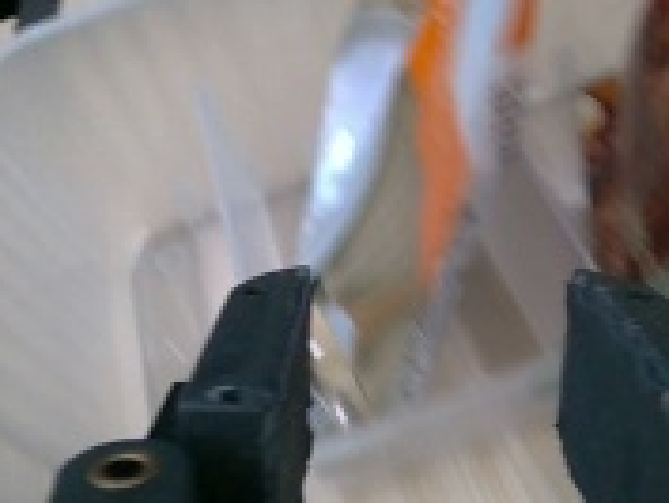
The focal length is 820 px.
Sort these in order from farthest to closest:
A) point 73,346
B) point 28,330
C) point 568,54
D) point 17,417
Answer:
point 568,54 → point 73,346 → point 28,330 → point 17,417

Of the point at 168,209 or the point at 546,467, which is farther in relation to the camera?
the point at 168,209

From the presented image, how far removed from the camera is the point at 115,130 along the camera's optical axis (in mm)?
283

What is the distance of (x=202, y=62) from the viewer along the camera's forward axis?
0.899 feet

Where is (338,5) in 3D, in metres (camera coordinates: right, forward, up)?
(0.001, 0.273, 0.081)

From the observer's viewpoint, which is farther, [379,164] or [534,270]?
[534,270]

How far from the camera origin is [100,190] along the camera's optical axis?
294 millimetres

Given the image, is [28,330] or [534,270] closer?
[28,330]

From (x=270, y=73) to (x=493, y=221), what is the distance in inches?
3.68

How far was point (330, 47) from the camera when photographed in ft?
0.927

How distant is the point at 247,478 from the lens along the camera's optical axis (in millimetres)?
72

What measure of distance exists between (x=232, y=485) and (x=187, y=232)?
0.250 m

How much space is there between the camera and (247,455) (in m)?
0.071

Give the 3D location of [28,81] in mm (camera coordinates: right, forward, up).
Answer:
(-95, 259, 53)

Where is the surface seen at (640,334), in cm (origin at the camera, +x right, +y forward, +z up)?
(3.1, 8.2, -0.8)

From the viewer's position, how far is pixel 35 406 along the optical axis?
212mm

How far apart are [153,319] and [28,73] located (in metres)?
0.093

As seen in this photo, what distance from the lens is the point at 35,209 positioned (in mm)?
261

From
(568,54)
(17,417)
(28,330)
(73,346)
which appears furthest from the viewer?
(568,54)

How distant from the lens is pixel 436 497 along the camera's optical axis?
0.237 metres

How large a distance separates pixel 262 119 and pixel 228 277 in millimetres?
58

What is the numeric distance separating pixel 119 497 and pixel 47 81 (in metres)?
0.222

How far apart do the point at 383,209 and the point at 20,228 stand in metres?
0.116
